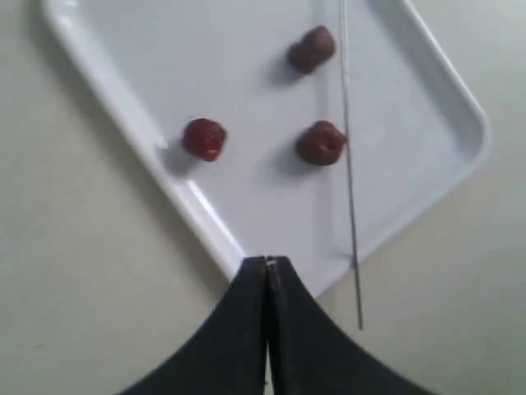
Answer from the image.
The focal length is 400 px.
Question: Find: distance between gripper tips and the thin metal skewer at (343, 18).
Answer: 20.5 cm.

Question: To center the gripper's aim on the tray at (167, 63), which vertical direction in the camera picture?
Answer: Up.

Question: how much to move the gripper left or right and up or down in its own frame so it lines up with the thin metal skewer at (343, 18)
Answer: Right: 5.2 cm, then up: 7.7 cm.

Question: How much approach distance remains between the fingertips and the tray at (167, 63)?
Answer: 15.9 cm.

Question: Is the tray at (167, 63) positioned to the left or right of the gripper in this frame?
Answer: Left.

